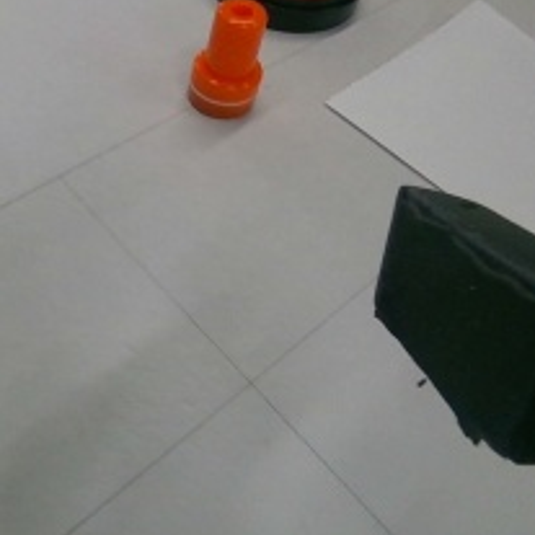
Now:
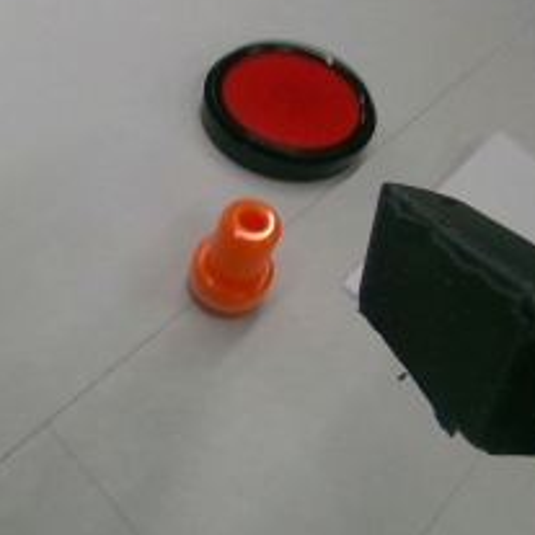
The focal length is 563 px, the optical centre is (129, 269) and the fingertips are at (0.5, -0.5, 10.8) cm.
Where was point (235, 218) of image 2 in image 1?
[228, 10]
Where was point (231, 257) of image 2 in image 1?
[224, 46]
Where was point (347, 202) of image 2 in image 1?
[336, 50]
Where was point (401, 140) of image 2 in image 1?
[392, 9]
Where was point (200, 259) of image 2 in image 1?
[198, 63]
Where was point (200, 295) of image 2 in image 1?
[196, 93]
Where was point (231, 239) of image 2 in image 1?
[224, 26]
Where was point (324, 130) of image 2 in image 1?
out of view
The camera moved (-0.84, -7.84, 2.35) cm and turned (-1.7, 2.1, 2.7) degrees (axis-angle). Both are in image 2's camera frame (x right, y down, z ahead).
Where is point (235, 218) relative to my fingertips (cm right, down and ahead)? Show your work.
Same point in image 1: (228, 10)
Lens distortion: small
With the camera's turn undone = (228, 10) rotated by (1.7, -2.1, -2.7) degrees = (195, -13)
Disparity in y = -13 - 218 = -231 px
Pixels from centre = -13 - 269 = -282 px
Depth = (focal length * move down - pixels from centre * move ahead) / disparity = (563 * (-7.84) - (-282) * 2.35) / (-231) = (-4413.92 - (-662.7)) / (-231) = -3751.22 / (-231) = 16.2 cm
Right of the camera = (x - centre x) * depth / focal length = (235 - 129) * 16.2 / 563 = 3.1 cm
Down from the camera = (y - centre y) * depth / focal length = (218 - 269) * 16.2 / 563 = -1.5 cm
From the fingertips = (right, down, depth) - fingertips = (3.1, -1.5, 16.2) - (0.5, -0.5, 10.8) = (2.6, -1.0, 5.4) cm
If I closed now, would that point be between the fingertips? no
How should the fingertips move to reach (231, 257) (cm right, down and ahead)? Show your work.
Same point in image 1: (224, 46)
Lens distortion: small
With the camera's turn undone = (224, 46) rotated by (1.7, -2.1, -2.7) degrees = (193, 24)
Disparity in y = 24 - 257 = -233 px
Pixels from centre = 24 - 269 = -245 px
Depth = (focal length * move down - pixels from centre * move ahead) / disparity = (563 * (-7.84) - (-245) * 2.35) / (-233) = (-4413.92 - (-575.75)) / (-233) = -3838.17 / (-233) = 16.5 cm
Right of the camera = (x - centre x) * depth / focal length = (231 - 129) * 16.5 / 563 = 3.0 cm
Down from the camera = (y - centre y) * depth / focal length = (257 - 269) * 16.5 / 563 = -0.4 cm
From the fingertips = (right, down, depth) - fingertips = (3.0, -0.4, 16.5) - (0.5, -0.5, 10.8) = (2.5, 0.1, 5.7) cm
If I closed now, would that point be between the fingertips? no
